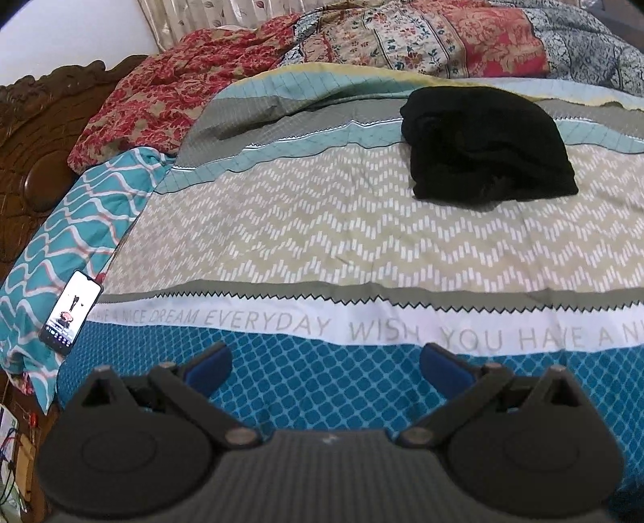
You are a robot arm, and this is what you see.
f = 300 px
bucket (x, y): No bucket visible
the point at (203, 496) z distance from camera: 40 millimetres
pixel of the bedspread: (322, 225)
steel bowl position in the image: No steel bowl visible
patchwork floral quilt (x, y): (403, 40)
